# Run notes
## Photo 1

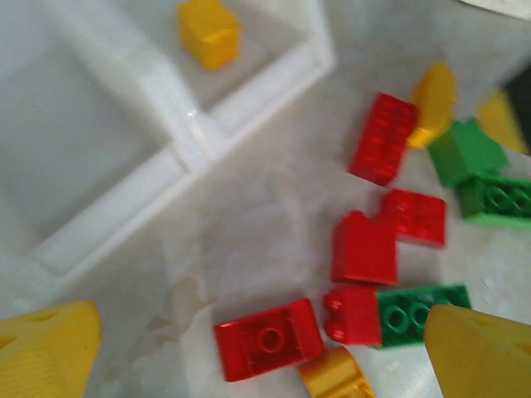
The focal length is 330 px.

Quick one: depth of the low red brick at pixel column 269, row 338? Roughly 7.3 in.
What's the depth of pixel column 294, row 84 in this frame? I'd estimate 8.8 in.
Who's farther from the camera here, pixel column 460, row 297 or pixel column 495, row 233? Pixel column 495, row 233 is farther.
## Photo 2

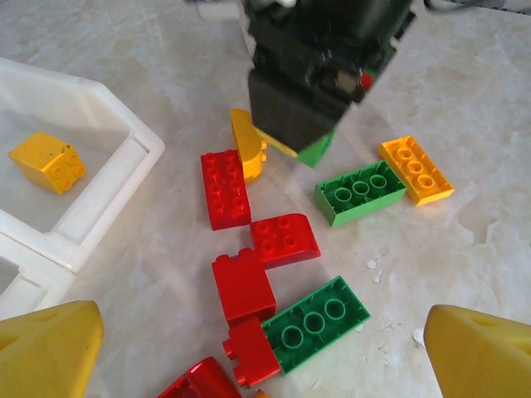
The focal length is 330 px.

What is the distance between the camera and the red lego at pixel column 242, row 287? The camera is 8.0 in from the red lego at pixel column 242, row 287.
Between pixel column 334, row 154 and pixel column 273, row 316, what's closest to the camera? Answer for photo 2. Pretty sure it's pixel column 273, row 316.
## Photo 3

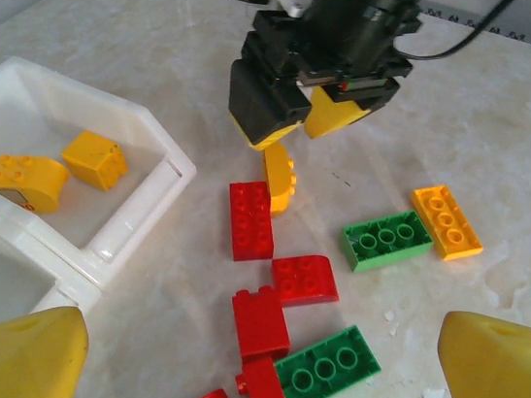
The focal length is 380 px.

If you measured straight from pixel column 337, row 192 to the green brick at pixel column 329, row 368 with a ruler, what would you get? approx 6.0 in
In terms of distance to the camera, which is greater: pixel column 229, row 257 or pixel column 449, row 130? Probably pixel column 449, row 130.
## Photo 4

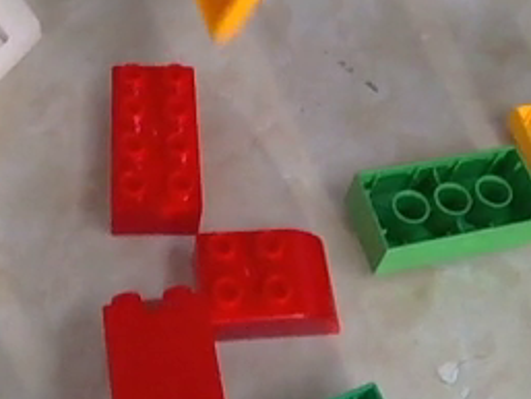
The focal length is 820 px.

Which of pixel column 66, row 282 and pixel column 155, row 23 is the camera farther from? I'd go with pixel column 155, row 23.
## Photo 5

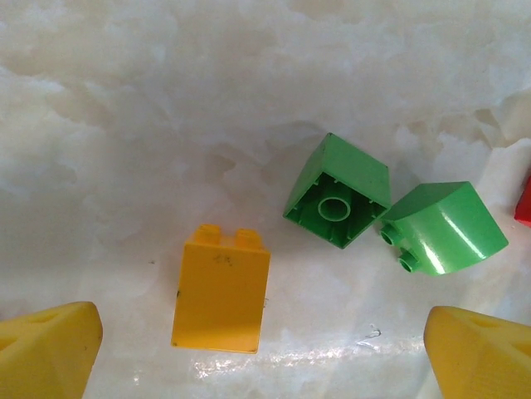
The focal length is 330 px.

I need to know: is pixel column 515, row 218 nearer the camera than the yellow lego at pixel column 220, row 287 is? Nope.
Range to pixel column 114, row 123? 5.6 in from the camera.
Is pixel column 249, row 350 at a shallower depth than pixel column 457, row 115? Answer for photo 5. Yep.
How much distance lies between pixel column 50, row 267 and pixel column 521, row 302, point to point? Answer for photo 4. About 6.6 in.
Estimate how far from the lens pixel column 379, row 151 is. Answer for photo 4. The camera is 12.8 in from pixel column 379, row 151.
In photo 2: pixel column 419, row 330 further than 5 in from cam Yep.
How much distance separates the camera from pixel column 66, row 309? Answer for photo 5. 3.3 in, roughly.
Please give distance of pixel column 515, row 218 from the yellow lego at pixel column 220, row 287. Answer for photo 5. About 5.9 in apart.
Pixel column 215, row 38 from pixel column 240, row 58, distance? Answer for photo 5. Best guess: 0.6 in.
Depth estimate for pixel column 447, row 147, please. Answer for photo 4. I'd say 13.0 in.
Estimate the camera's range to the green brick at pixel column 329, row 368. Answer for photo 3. I'd say 9.7 in.
